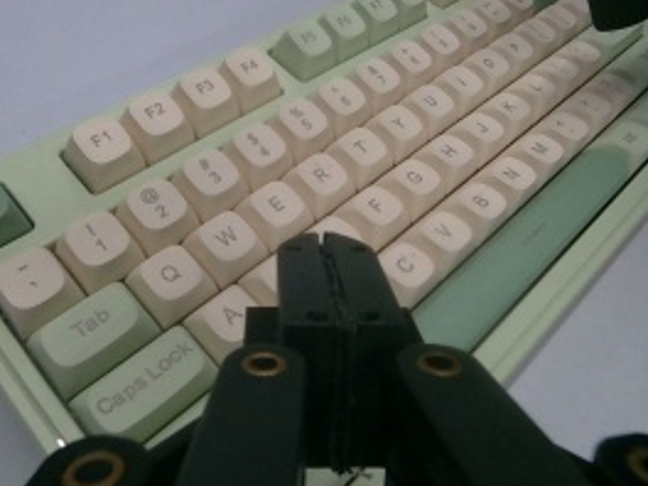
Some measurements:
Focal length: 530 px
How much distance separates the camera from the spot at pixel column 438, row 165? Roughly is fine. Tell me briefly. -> I'd say 7 inches.
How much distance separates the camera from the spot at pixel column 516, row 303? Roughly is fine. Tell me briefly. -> I'd say 6 inches.
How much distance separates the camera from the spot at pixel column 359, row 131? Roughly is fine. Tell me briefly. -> I'd say 7 inches.
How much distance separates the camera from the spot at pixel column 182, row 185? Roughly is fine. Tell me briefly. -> I'd say 6 inches.
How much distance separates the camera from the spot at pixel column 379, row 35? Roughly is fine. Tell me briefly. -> I'd say 8 inches.
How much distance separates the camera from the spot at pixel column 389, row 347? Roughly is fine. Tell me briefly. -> I'd say 3 inches.
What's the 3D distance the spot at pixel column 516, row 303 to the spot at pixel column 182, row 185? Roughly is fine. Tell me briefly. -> Roughly 4 inches in a straight line.
